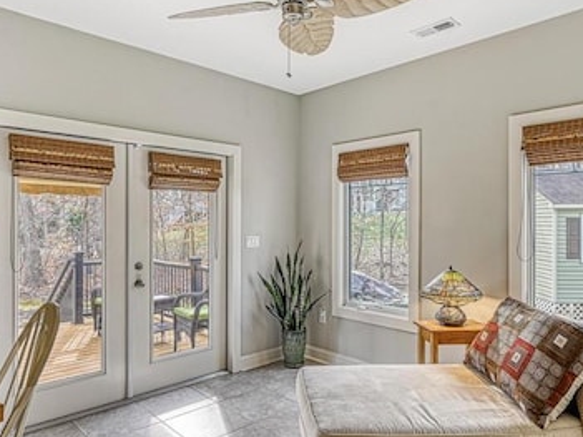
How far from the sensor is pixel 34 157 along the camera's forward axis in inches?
112

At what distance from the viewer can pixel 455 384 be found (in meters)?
2.35

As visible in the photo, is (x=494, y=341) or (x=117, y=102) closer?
(x=494, y=341)

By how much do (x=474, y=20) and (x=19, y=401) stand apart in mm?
3161

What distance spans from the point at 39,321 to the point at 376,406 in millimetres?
1590

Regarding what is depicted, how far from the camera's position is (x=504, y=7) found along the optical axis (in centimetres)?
272

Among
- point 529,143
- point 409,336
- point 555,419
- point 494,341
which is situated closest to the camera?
point 555,419

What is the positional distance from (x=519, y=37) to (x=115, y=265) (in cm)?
317

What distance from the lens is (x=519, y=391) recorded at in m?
2.12

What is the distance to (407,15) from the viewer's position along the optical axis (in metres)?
2.85

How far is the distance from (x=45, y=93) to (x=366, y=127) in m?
2.44

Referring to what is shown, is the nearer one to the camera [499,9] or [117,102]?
[499,9]

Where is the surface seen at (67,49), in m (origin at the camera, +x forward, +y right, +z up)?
(3.02, -1.48, 1.12)

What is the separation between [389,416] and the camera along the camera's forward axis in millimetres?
2013

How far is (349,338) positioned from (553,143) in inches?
88.7

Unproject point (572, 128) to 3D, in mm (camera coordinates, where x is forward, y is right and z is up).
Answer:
(2734, 1689, 539)

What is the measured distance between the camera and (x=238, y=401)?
3.34 meters

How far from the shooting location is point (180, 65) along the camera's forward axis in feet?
11.9

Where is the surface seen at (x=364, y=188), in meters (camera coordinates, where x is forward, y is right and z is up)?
(4.06, 0.65, 0.27)

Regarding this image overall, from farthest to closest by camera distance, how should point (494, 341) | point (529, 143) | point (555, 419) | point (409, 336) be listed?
1. point (409, 336)
2. point (529, 143)
3. point (494, 341)
4. point (555, 419)

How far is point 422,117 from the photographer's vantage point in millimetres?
3542

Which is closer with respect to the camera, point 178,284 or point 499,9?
point 499,9

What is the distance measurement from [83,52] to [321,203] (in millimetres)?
2286
